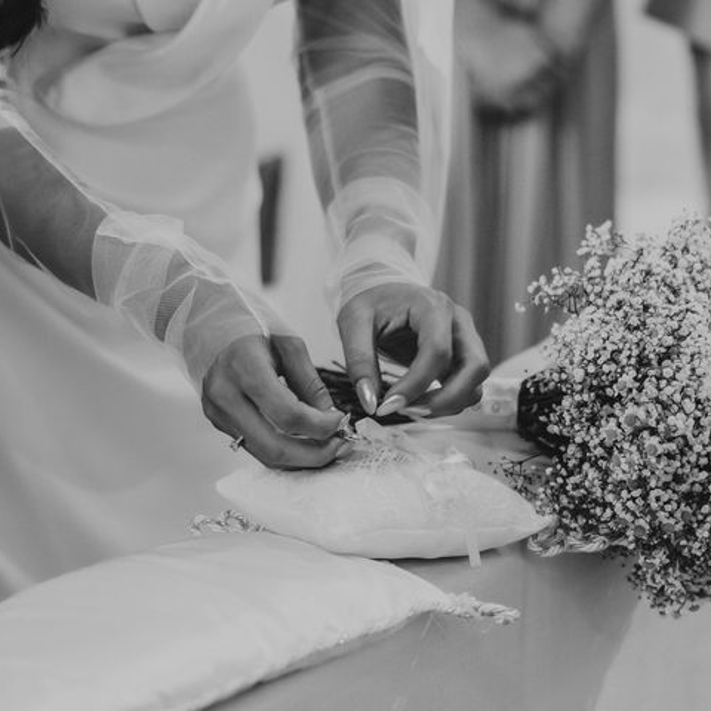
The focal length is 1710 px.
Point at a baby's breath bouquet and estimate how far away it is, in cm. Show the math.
Position in the image: (677, 409)
Edges: (671, 611), (683, 219)
Size in the image = √((683 - 671)² + (611 - 219)²) = 392 px
True size ≈ 27.0 cm
Depth = focal length × true size / size in the image = 1710 × 27.0 / 392 = 117.8 cm
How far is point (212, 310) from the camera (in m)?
1.250
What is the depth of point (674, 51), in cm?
171.2
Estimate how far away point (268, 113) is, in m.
1.524
